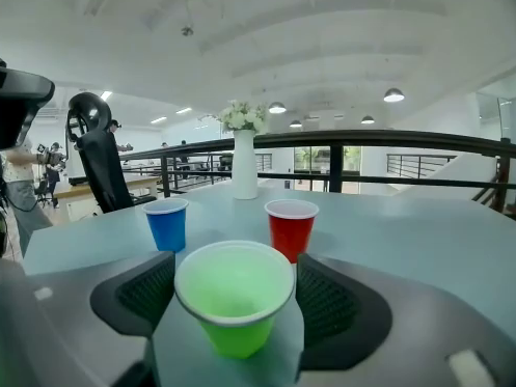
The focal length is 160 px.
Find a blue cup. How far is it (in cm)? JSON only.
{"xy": [166, 225], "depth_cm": 21.2}
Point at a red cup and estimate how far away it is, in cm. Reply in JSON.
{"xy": [290, 227], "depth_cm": 18.8}
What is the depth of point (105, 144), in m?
0.37
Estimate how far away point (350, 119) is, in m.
4.68
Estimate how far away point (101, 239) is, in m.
0.26
